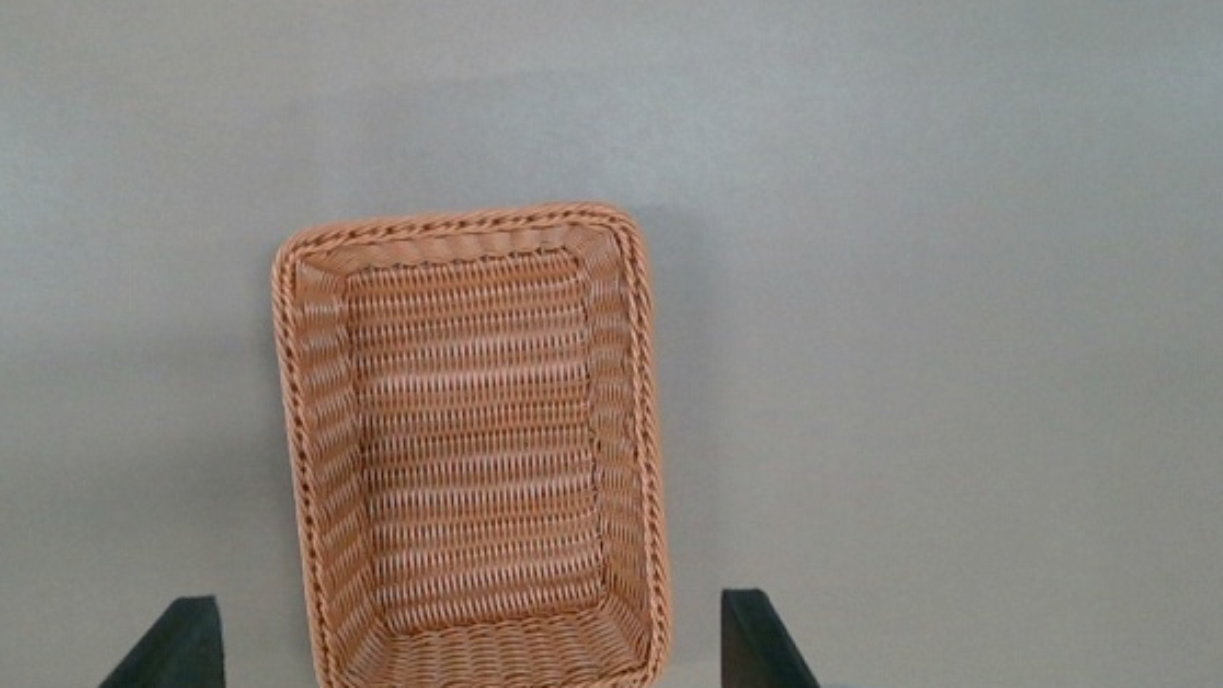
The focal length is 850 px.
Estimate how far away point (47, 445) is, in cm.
61.7
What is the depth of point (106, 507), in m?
0.622
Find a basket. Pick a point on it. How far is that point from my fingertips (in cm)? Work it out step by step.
Where the fingertips would meet: pixel (473, 607), depth ~ 16.4 cm
Basket: pixel (467, 362), depth ~ 61.4 cm
Ahead = object depth - fingertip depth = 61.4 - 16.4 = 45.0 cm
Right of the fingertips ~ -3.3 cm
Down from the fingertips ~ -1.4 cm
Total distance = sqrt(ahead**2 + right**2 + down**2) = sqrt(45.0**2 + (-3.3)**2 + (-1.4)**2) = 45.1 cm
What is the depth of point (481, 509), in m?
0.625
